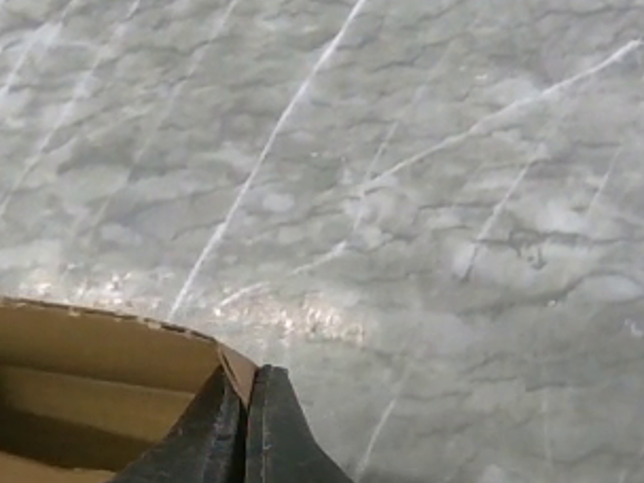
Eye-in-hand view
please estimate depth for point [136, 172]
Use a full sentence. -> From where the picture was taken, point [136, 172] is about 28.0 cm away.
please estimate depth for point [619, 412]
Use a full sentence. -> From where the picture was taken, point [619, 412] is about 23.0 cm away.
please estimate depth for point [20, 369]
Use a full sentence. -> From where the picture was taken, point [20, 369] is about 17.7 cm away.
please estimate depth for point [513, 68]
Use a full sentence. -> From where the picture was taken, point [513, 68] is about 26.3 cm away.
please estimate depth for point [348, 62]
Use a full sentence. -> From where the picture was taken, point [348, 62] is about 27.5 cm away.
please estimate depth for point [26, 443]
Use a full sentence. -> From where the picture was taken, point [26, 443] is about 18.1 cm away.
